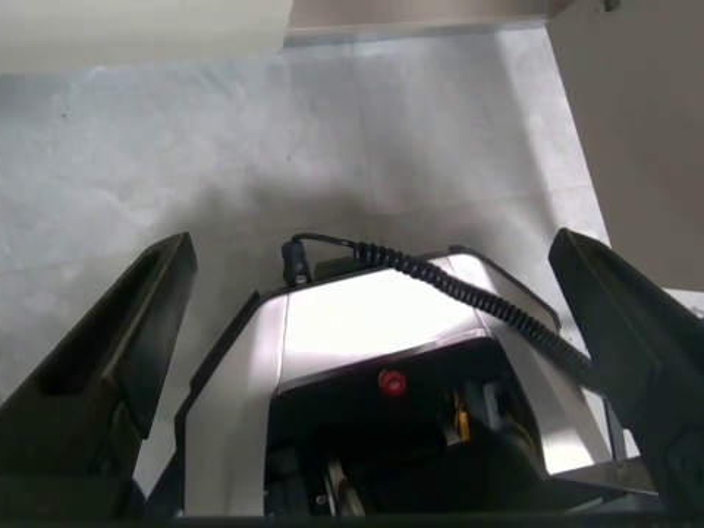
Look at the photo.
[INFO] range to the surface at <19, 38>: 0.447 m.
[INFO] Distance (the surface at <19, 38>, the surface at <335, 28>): 0.334 m.
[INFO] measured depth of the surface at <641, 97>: 0.577 m.
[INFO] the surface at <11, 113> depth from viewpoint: 0.603 m.
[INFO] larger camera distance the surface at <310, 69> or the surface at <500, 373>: The surface at <310, 69>.
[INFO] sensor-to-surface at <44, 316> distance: 0.625 m.
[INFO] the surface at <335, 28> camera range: 0.587 m.
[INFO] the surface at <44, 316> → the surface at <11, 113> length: 0.264 m.
